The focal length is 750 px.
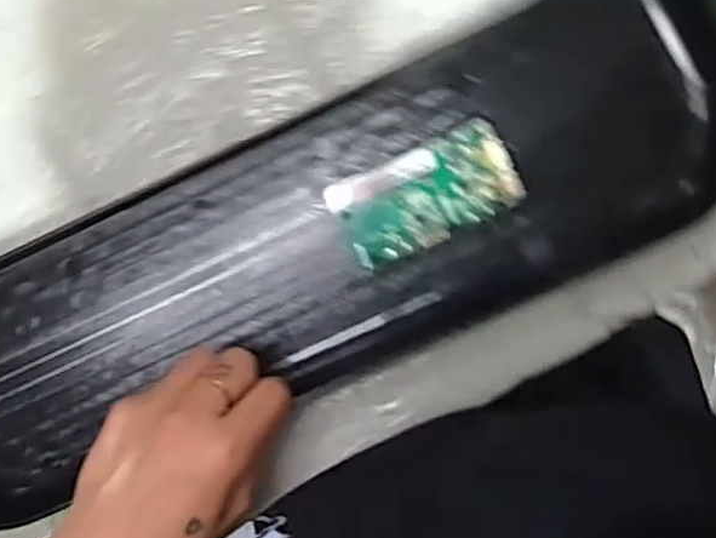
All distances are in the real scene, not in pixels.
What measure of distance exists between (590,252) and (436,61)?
13.1 centimetres

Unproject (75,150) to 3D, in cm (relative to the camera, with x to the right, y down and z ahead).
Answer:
(-16.5, -6.9, 42.0)

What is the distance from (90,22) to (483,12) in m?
0.225

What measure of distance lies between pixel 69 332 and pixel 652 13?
36.1 centimetres

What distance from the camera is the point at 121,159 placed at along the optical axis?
0.421m

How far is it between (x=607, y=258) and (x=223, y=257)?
207 millimetres

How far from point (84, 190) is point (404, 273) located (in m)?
0.190

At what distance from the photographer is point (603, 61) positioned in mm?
402

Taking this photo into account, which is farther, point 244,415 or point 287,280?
point 287,280

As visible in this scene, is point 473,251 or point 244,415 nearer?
point 244,415

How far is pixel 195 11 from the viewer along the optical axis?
1.371ft

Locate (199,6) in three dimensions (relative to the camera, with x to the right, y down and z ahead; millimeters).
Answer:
(-92, -152, 417)

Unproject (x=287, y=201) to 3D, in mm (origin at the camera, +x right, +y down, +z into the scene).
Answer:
(-39, -38, 415)

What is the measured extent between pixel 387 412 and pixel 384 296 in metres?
0.063

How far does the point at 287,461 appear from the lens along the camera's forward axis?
41.7cm

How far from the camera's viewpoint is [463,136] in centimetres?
40.4

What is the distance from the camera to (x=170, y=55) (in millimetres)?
418

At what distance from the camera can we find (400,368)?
419 mm

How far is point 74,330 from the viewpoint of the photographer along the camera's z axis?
0.421m

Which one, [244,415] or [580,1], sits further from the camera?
[580,1]

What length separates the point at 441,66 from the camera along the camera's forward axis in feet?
1.336
